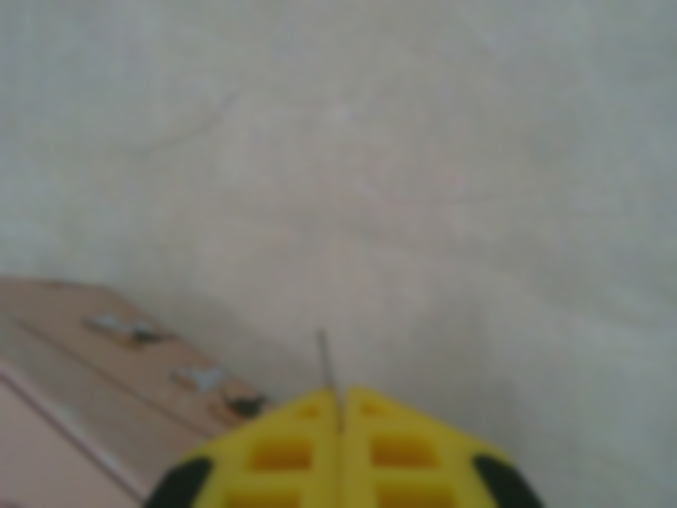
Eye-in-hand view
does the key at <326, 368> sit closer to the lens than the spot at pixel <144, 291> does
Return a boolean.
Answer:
True
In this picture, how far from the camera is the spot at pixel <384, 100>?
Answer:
About 0.178 m from the camera.
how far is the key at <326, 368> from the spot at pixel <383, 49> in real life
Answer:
0.139 m or so.
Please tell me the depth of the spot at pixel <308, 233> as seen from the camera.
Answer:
It's 0.177 m away.
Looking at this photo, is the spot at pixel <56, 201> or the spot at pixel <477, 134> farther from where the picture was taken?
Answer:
The spot at pixel <56, 201> is the more distant one.
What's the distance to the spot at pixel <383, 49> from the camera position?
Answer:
About 0.182 m from the camera.
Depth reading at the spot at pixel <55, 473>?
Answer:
Looks like 0.096 m.
